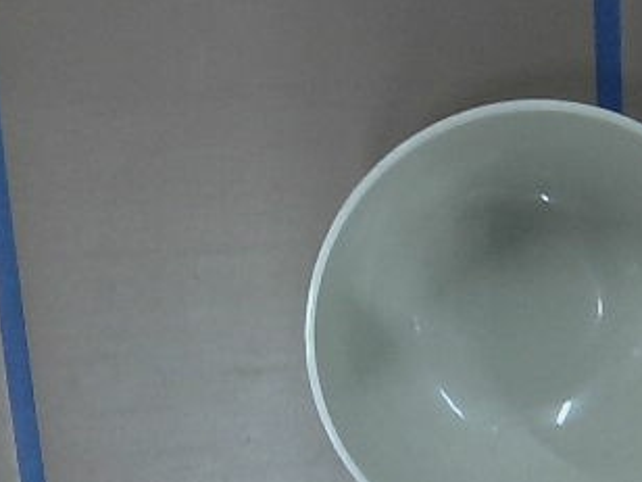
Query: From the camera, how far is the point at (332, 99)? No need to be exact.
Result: 38 cm
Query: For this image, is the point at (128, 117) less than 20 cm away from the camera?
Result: no
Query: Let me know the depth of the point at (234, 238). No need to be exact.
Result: 39 cm
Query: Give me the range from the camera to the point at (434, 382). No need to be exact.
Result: 39 cm
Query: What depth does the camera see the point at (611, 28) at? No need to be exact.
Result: 37 cm
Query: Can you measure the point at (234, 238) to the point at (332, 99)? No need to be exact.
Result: 7 cm
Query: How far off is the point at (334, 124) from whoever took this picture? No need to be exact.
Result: 38 cm
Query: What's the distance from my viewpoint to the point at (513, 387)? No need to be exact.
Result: 38 cm
